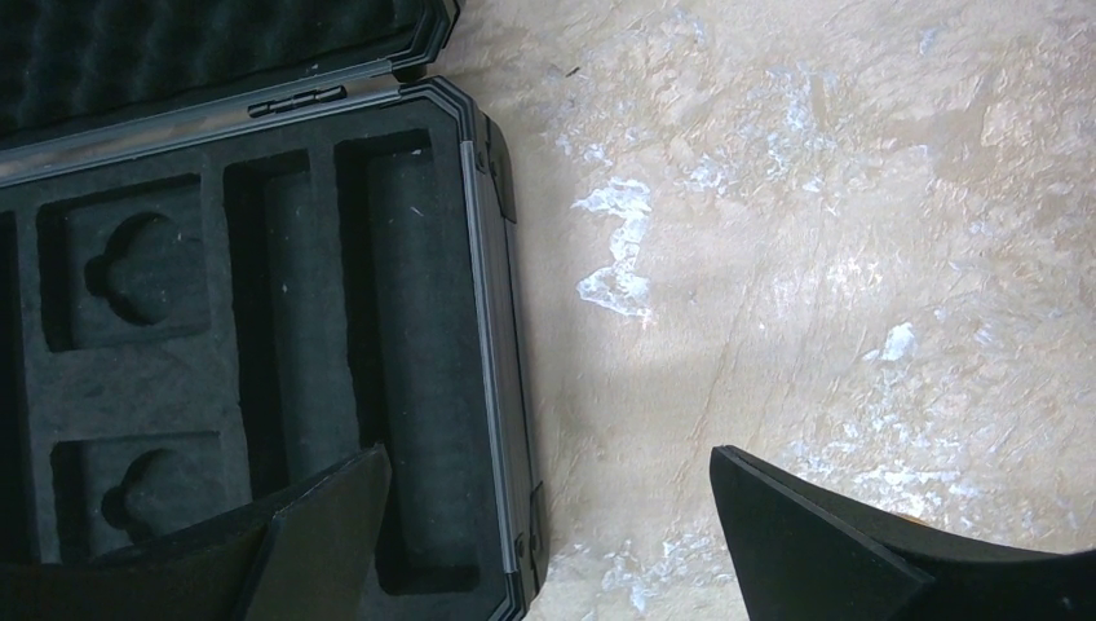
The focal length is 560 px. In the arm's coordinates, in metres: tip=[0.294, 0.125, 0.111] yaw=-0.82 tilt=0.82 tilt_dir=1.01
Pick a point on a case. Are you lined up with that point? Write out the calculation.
Case: pixel (260, 324)
Going straight down, the gripper lands at: (612, 410)
Offset right in the picture ≈ -0.144 m
Offset up in the picture ≈ 0.038 m
Picture right, in the arm's axes = (cos(yaw), sin(yaw)) = (cos(-0.82), sin(-0.82)) = (0.682, -0.731)
Picture up, in the arm's axes = (-sin(yaw), cos(yaw)) = (0.731, 0.682)
Move = offset right · picture right + offset up · picture up = -0.144 · (0.682, -0.731) + 0.038 · (0.731, 0.682) = (-0.070, 0.131) m
Target = tip + move = (0.294, 0.125) + (-0.070, 0.131) = (0.224, 0.256) m
Distance to move = √((-0.070)² + 0.131²) = 0.149 m
Lined up (within 0.02 m)? 0.149 ≥ 0.02, so no
